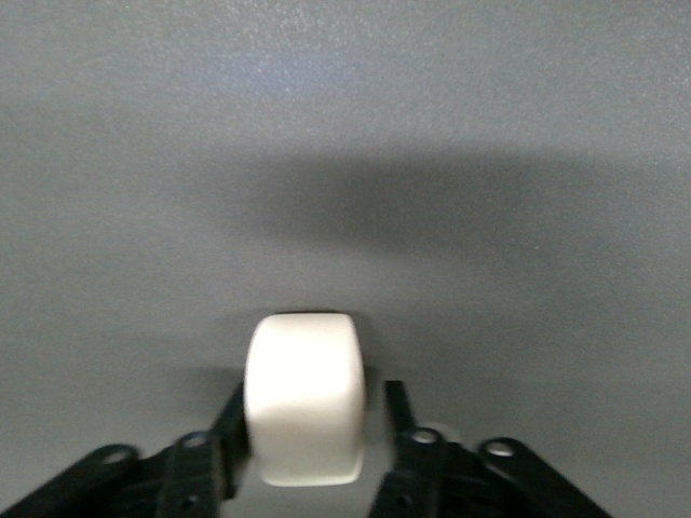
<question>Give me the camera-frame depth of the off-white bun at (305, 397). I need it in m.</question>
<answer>0.118</answer>
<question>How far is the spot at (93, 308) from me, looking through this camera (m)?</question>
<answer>0.151</answer>
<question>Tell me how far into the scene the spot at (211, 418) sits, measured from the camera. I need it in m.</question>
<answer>0.166</answer>
